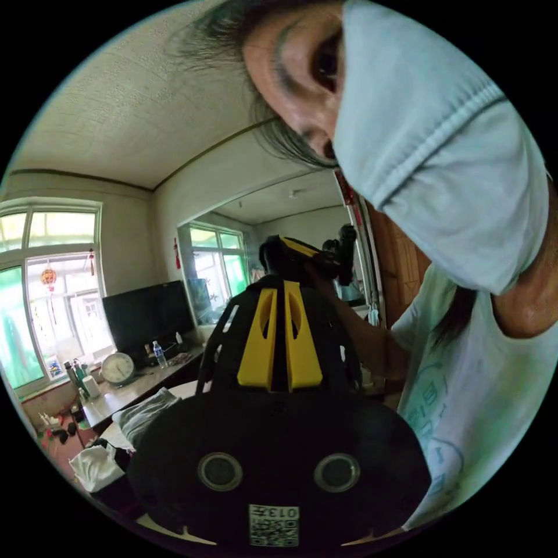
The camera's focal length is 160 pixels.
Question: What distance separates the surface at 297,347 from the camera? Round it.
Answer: 7 cm

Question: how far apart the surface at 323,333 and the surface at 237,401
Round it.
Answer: 5 cm

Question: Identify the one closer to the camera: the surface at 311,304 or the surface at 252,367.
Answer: The surface at 252,367

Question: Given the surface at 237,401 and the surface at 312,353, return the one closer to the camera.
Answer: The surface at 237,401

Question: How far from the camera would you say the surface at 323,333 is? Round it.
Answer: 8 cm

